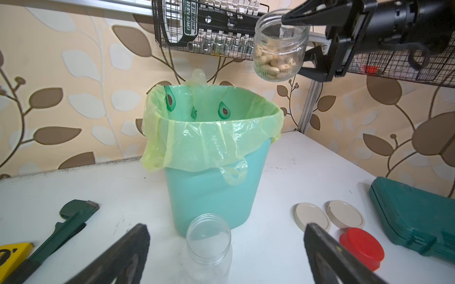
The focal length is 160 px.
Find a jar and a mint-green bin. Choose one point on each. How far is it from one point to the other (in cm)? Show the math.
Jar: at (280, 40), depth ≈ 23.8 cm
Mint-green bin: at (201, 193), depth ≈ 26.0 cm
Gap across the image ≈ 25.4 cm
Depth gap = 26.0 − 23.8 = 2.2 cm
Straight-line distance = √(gap across the image² + depth gap²) = √(25.4² + 2.2²) = 25.5 cm
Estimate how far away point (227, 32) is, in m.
0.392
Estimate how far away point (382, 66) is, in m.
0.492
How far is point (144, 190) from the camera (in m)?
0.432
